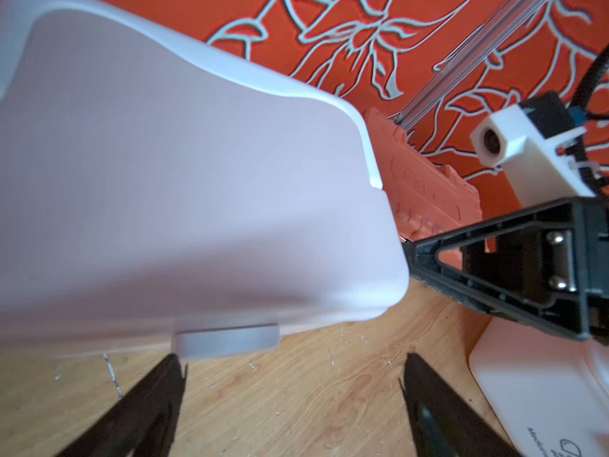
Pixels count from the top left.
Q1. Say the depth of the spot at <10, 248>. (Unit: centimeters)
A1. Roughly 7.4 cm.

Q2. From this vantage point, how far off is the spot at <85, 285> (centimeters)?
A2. Somewhere near 8.0 cm.

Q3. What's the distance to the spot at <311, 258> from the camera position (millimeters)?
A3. Roughly 119 mm from the viewpoint.

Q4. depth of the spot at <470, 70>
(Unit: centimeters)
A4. The camera is 49.9 cm from the spot at <470, 70>.

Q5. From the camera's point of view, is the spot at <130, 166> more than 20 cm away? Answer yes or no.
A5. No.

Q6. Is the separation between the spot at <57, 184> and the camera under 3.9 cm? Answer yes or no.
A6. No.

